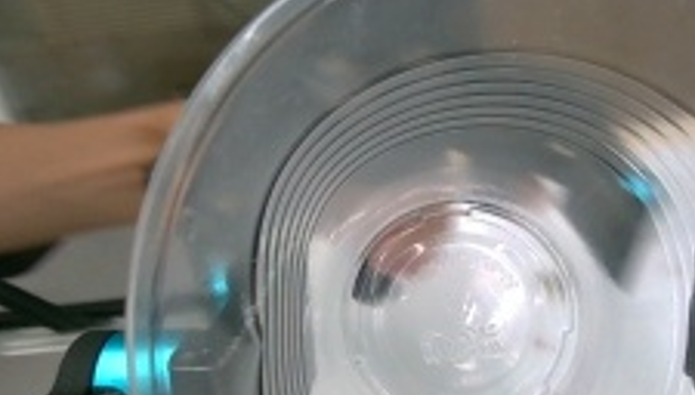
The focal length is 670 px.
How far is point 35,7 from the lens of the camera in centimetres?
236.2

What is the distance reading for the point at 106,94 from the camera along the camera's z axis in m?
2.51

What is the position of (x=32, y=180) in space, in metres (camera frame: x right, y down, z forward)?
(-0.178, -0.008, 0.410)

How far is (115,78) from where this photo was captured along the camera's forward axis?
8.137 feet

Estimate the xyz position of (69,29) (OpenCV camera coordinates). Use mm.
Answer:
(-907, -550, 2405)

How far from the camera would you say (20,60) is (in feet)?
8.00

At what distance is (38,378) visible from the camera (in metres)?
1.50

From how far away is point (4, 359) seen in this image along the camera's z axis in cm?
158.3

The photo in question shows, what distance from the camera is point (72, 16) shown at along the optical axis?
2.38 meters

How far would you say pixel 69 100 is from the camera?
2509 mm

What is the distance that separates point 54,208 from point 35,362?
129.8cm
